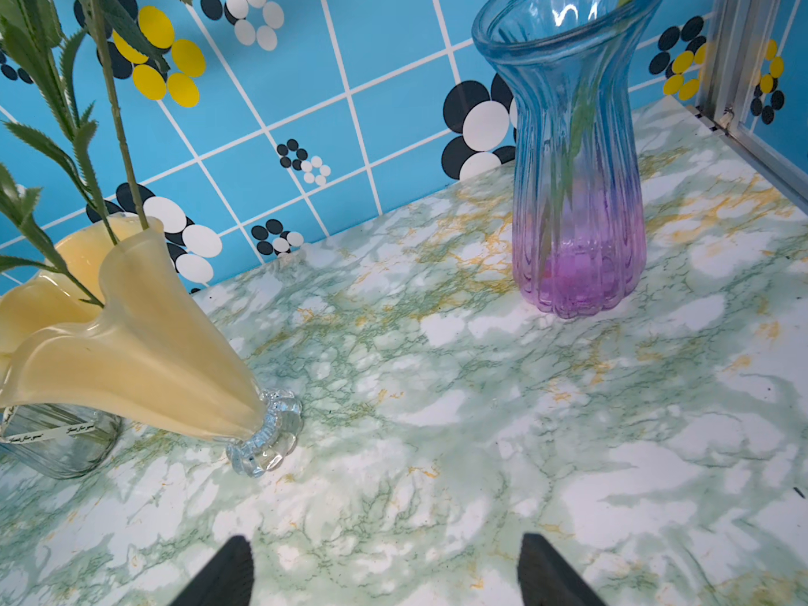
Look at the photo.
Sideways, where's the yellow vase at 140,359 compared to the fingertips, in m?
0.156 to the left
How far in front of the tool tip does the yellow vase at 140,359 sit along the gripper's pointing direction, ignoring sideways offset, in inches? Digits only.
6.1
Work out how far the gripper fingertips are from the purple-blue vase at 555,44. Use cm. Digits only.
24.2
